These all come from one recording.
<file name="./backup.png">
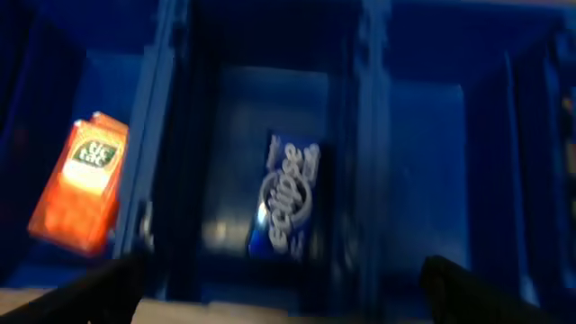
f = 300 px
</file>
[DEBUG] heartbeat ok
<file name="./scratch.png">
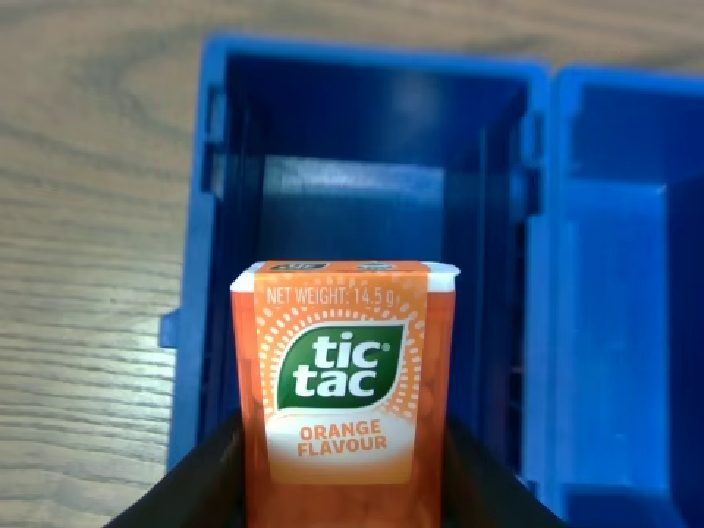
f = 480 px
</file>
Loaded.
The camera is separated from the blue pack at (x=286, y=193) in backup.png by 180 mm.
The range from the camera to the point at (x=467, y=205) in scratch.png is 181 mm.
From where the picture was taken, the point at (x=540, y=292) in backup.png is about 145 mm away.
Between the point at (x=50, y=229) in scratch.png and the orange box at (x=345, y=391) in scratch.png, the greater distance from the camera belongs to the point at (x=50, y=229) in scratch.png.
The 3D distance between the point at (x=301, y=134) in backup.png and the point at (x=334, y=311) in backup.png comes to 114 mm.
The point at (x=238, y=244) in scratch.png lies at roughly 160 mm from the camera.
